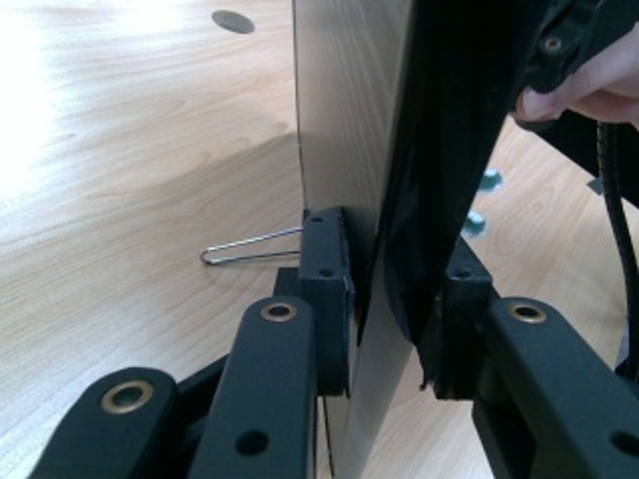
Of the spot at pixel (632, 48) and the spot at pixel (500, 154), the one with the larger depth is the spot at pixel (500, 154).
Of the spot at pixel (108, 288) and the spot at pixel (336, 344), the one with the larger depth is the spot at pixel (108, 288).
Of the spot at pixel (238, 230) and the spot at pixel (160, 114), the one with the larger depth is the spot at pixel (160, 114).
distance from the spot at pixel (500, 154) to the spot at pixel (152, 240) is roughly 16 in
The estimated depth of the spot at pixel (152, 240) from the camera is 11 in.
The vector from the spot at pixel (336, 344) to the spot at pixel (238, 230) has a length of 9 in.
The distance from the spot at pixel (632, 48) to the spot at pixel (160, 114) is 13 in.
